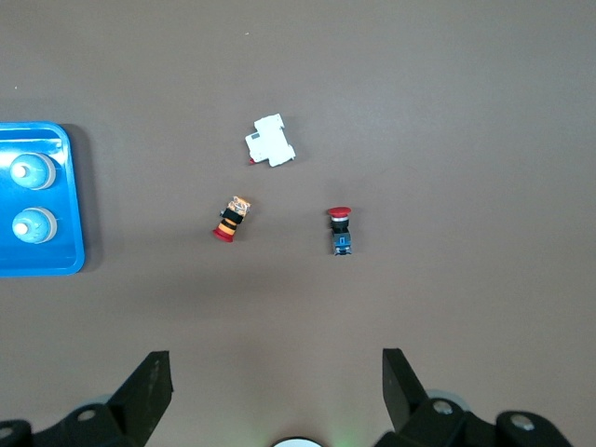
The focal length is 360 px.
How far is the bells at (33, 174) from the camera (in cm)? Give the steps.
Physical span: about 6.1 cm
Edges: (33, 153), (33, 189)
Span in the image = 189 - 153 = 36 px
Depth = focal length * physical span / span in the image = 360 * 6.1 / 36 = 61.0 cm
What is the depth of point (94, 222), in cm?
64.7
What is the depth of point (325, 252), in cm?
64.9
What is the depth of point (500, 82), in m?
0.594
